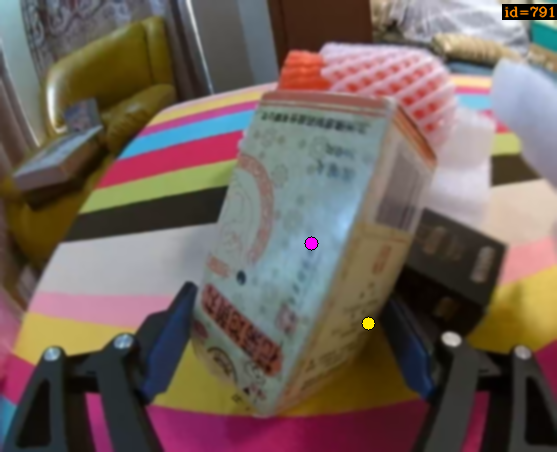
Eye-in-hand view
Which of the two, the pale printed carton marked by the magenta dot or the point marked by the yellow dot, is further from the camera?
That would be the point marked by the yellow dot.

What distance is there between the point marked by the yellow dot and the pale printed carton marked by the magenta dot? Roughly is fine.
Approximately 5 cm.

